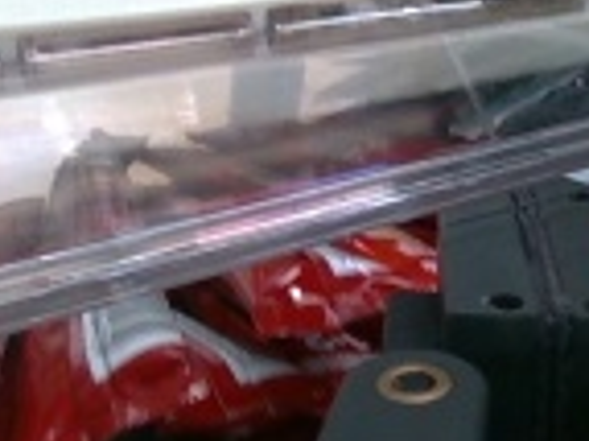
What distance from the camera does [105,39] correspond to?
16.0 centimetres

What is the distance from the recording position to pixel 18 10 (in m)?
0.15

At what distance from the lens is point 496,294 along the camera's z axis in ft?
0.30

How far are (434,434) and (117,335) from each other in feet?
0.18

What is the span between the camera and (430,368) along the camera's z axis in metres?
0.08

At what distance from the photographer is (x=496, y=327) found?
0.09m

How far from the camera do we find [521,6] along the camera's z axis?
20.6 centimetres

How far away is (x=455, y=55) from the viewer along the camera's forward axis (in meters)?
0.19

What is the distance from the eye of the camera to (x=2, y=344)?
0.12 meters

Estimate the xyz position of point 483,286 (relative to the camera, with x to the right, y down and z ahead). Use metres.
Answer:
(0.020, 0.007, 0.092)

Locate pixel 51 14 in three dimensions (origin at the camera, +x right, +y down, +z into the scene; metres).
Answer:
(-0.038, -0.033, 0.155)

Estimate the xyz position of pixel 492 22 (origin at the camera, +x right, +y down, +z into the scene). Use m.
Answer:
(0.045, -0.045, 0.200)

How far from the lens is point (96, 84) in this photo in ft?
0.51
